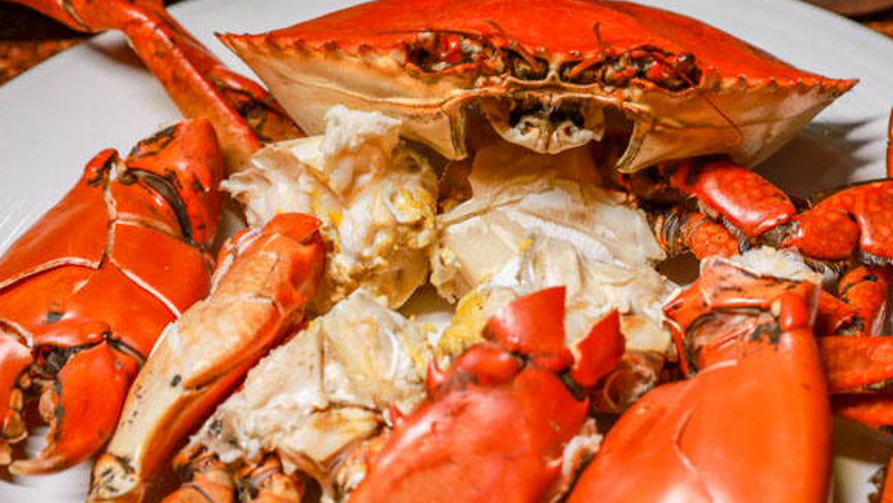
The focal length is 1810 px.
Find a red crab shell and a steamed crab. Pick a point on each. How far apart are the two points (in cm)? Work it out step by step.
Red crab shell: pixel (540, 73), depth ≈ 48.5 cm
Steamed crab: pixel (545, 375), depth ≈ 43.4 cm
Gap in the image plane ≈ 8.0 cm
Depth gap = 48.5 − 43.4 = 5.1 cm
Distance = √(gap in the image plane² + depth gap²) = √(8.0² + 5.1²) = 9.5 cm
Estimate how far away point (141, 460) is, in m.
0.450
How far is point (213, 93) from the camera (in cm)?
53.8
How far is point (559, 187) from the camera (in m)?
0.510
